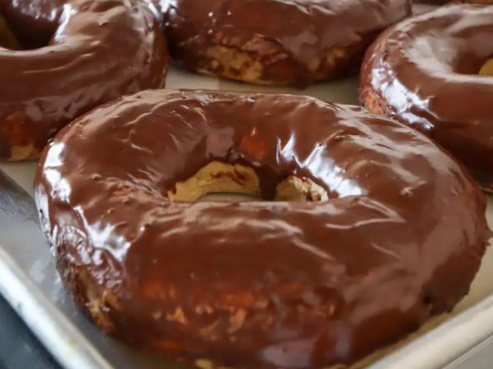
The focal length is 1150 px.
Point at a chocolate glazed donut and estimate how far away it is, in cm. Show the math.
Position in the image: (271, 252)
Edges: (36, 201), (483, 252)
Size in the image = √((483 - 36)² + (252 - 201)²) = 450 px
True size ≈ 9.3 cm
Distance = focal length × true size / size in the image = 1150 × 9.3 / 450 = 23.8 cm
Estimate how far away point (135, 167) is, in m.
0.256
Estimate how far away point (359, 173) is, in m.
0.250
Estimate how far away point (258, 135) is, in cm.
27.0
